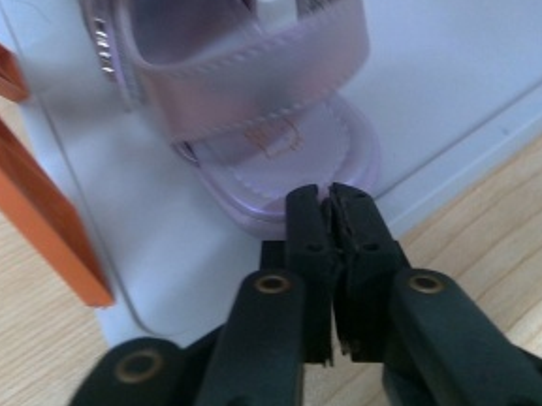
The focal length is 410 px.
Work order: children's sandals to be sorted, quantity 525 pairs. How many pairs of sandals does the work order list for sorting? The work order lists 525 pairs of sandals.
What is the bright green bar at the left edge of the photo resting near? The bar at the left edge is orange, not green, and it is by the edge of the white surface.
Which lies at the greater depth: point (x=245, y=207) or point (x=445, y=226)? point (x=445, y=226)
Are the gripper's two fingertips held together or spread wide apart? The two fingertips are held together, with almost no gap between them.
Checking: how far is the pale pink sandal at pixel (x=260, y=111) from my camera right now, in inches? 3.8
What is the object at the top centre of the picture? A shiny pinkish-purple sandal
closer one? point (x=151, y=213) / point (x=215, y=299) point (x=215, y=299)
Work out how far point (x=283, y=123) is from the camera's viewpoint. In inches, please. 4.9
